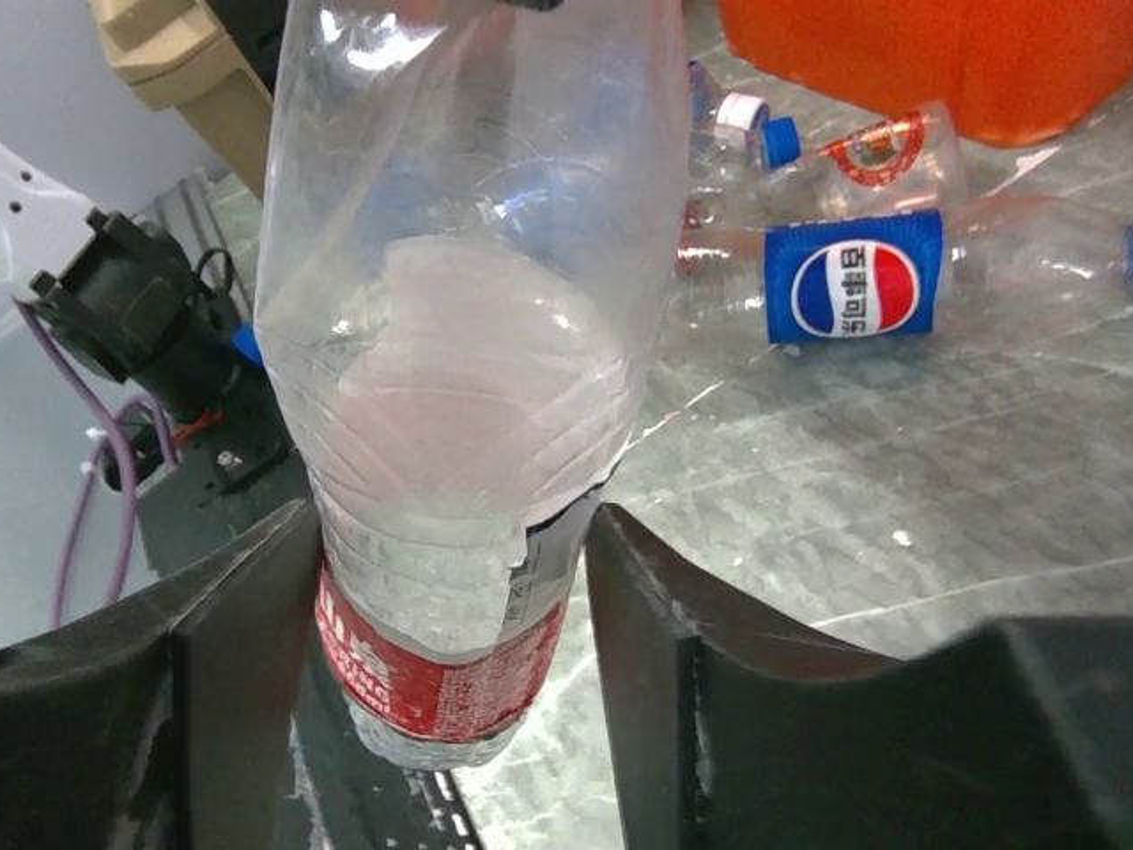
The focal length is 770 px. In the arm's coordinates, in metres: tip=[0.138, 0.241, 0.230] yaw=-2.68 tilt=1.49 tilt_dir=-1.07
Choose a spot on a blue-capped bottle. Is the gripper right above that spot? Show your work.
Blue-capped bottle: pixel (1015, 270)
Spot straight below the gripper: (686, 752)
Offset right in the picture ≈ 0.175 m
Offset up in the picture ≈ 0.175 m
Picture right, in the arm's axes = (cos(yaw), sin(yaw)) = (cos(-2.68), sin(-2.68)) = (-0.895, -0.445)
Picture up, in the arm's axes = (-sin(yaw), cos(yaw)) = (0.445, -0.895)
Move = offset right · picture right + offset up · picture up = 0.175 · (-0.895, -0.445) + 0.175 · (0.445, -0.895) = (-0.079, -0.234) m
New position = tip + move = (0.138, 0.241) + (-0.079, -0.234) = (0.059, 0.007) m
Distance to move = √((-0.079)² + (-0.234)²) = 0.247 m
Lined up (within 0.02 m)? 0.247 ≥ 0.02, so no
